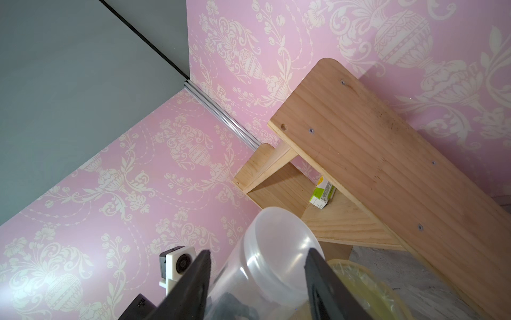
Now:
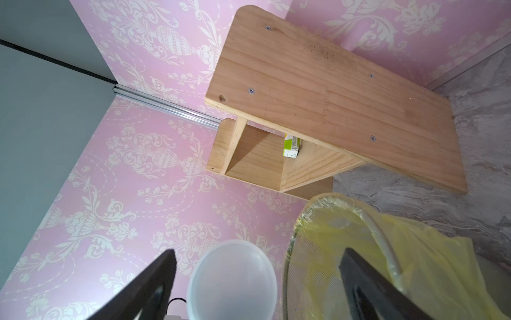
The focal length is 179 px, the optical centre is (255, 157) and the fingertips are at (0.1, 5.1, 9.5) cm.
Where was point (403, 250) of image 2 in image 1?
out of view
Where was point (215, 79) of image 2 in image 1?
[283, 108]
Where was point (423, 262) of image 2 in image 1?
out of view
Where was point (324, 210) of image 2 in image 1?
[343, 279]
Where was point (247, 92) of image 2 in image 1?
[307, 130]
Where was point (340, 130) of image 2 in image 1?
[387, 204]
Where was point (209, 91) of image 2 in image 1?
[274, 116]
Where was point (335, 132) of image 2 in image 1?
[381, 203]
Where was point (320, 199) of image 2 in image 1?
[342, 265]
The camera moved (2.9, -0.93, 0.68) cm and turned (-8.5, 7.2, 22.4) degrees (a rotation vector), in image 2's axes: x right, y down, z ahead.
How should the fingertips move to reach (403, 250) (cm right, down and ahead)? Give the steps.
In image 1: out of view, so can't triangulate
Depth by eye: about 17.0 cm
Right of the camera: about 14.0 cm
Down from the camera: about 8.2 cm
Offset = (right, down, depth) - fingertips = (14.0, 8.2, 17.0) - (0.1, 5.1, 9.5) = (13.9, 3.1, 7.5) cm
Between the fingers? no
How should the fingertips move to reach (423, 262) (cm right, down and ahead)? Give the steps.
In image 1: out of view, so can't triangulate
Depth by eye: about 16.3 cm
Right of the camera: about 15.3 cm
Down from the camera: about 8.9 cm
Offset = (right, down, depth) - fingertips = (15.3, 8.9, 16.3) - (0.1, 5.1, 9.5) = (15.2, 3.8, 6.8) cm
Between the fingers? no
